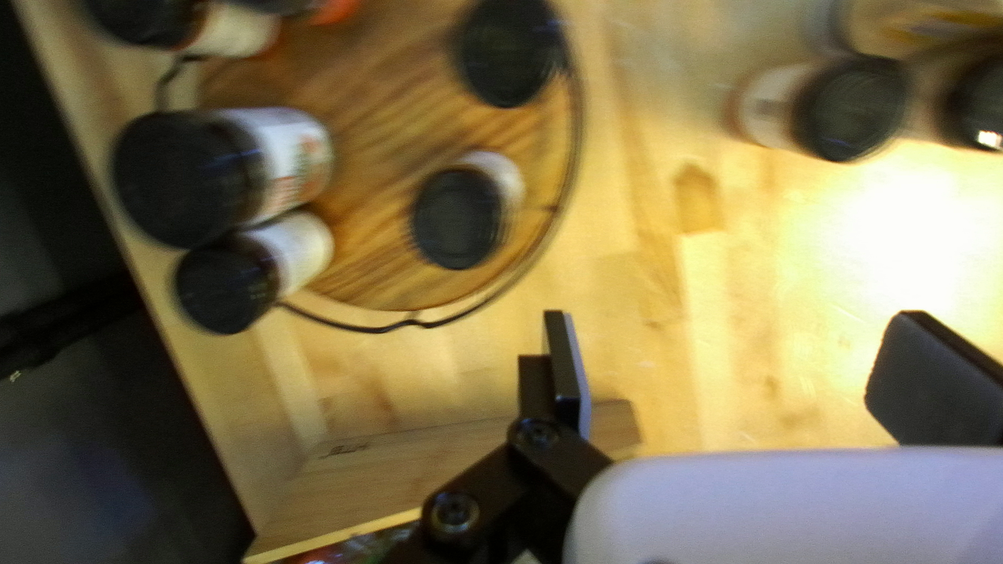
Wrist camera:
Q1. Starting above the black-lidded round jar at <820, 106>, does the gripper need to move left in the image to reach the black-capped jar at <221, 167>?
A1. Yes

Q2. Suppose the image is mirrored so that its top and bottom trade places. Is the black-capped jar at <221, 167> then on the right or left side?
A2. Left

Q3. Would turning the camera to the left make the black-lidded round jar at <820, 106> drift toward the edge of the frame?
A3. Yes

